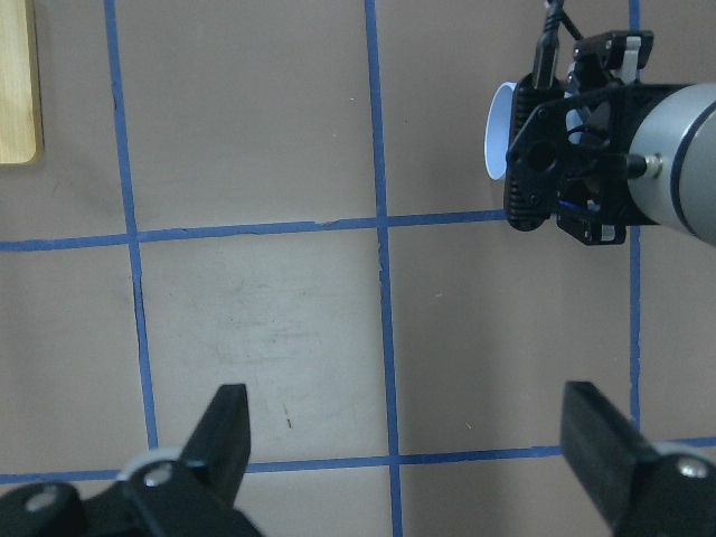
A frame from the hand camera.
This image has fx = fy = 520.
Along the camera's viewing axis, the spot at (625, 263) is 500 mm out.
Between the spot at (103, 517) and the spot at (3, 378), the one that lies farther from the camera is the spot at (3, 378).
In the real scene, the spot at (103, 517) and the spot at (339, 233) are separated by 411 mm, point to point.
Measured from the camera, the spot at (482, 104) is 486 mm away.
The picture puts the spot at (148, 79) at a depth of 485 mm.
